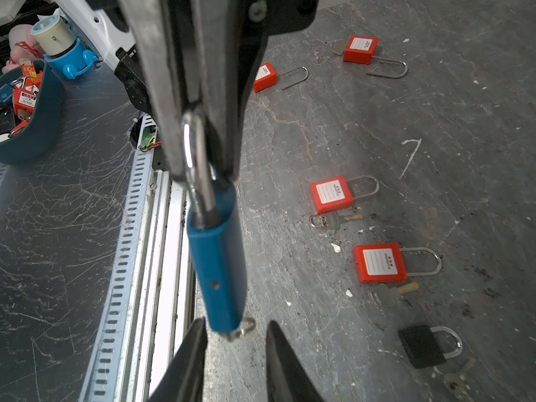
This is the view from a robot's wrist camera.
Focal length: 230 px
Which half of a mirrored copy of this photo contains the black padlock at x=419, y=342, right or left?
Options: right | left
left
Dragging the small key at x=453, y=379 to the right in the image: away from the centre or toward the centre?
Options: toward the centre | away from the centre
away from the centre
